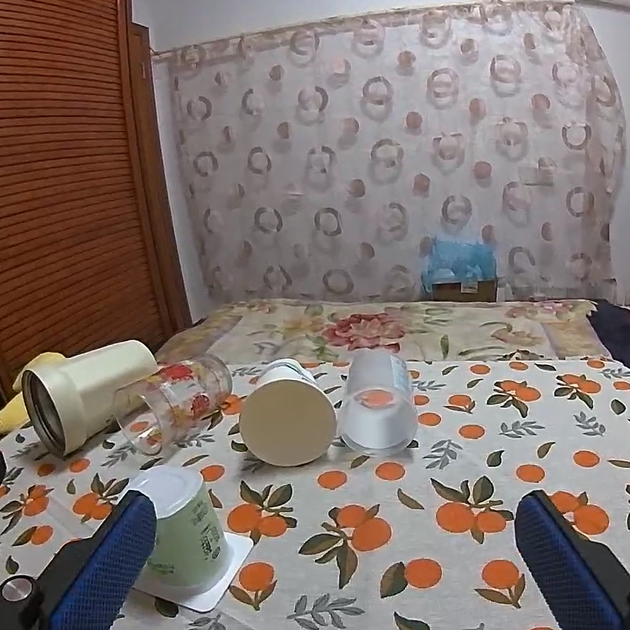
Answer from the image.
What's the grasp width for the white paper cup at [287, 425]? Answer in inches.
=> ~2.7 inches
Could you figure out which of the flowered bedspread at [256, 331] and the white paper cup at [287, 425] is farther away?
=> the flowered bedspread
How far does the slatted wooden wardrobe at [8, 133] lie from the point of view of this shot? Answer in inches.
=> ~29.2 inches
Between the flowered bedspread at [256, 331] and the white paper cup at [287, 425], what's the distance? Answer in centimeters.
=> ~111.4 centimeters
